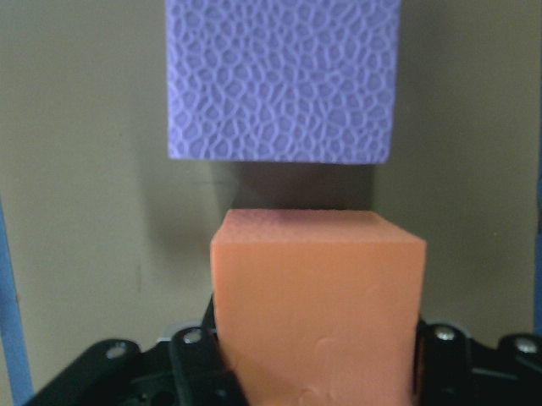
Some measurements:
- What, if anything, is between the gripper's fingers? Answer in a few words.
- An orange block
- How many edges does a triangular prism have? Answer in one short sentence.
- A triangular prism has nine edges.
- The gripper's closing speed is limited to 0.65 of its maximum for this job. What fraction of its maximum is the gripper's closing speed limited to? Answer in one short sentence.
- The closing speed is limited to 0.65 of its maximum.
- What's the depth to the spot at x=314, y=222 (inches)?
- roughly 5.6 in
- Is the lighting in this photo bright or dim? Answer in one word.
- Dim
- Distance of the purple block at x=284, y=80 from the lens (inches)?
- roughly 4.0 in
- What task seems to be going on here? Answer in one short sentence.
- The robot seems to be picking up or moving a block near another one, perhaps to stack them.
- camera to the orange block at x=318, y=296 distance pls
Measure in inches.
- roughly 4.2 in
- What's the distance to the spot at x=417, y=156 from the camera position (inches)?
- roughly 6.8 in
